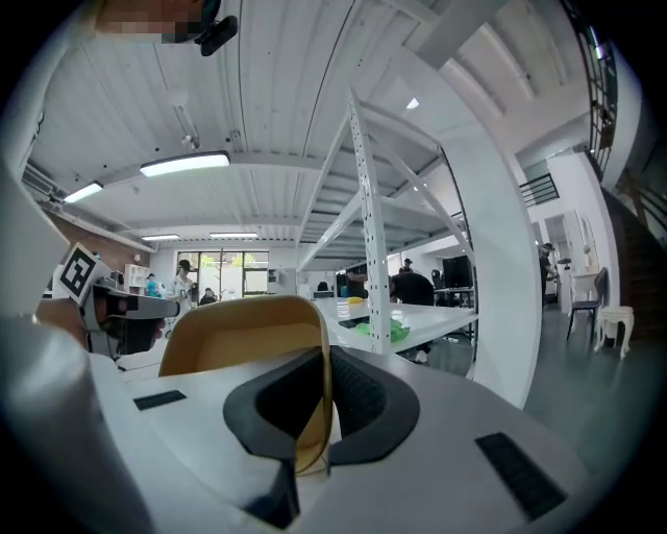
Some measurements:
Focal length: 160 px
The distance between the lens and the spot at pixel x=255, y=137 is 143cm.
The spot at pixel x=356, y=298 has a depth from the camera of 139cm.
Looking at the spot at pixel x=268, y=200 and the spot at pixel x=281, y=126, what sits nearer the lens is the spot at pixel x=281, y=126.
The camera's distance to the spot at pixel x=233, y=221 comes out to 328cm.
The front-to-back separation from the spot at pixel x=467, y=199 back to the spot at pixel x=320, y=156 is 140cm.
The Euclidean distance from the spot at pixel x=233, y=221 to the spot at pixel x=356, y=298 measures 344cm.
